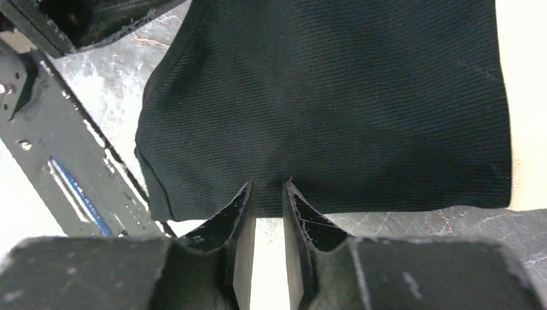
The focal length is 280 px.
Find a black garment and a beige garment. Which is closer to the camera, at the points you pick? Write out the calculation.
Black garment: at (338, 95), depth: about 13.1 cm
Beige garment: at (521, 14), depth: about 10.3 cm
Depths: 10.3 < 13.1
Closer to the camera: beige garment
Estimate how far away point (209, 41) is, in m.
0.163
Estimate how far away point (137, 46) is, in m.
0.196
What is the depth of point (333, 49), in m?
0.126
